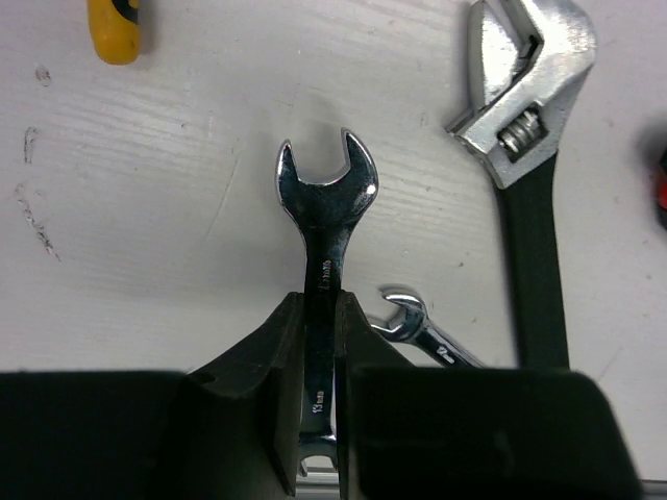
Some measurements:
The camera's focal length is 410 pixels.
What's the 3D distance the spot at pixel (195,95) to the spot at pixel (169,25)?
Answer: 0.019 m
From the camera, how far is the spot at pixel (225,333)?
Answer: 0.166 m
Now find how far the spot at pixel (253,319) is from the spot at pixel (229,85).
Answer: 0.088 m
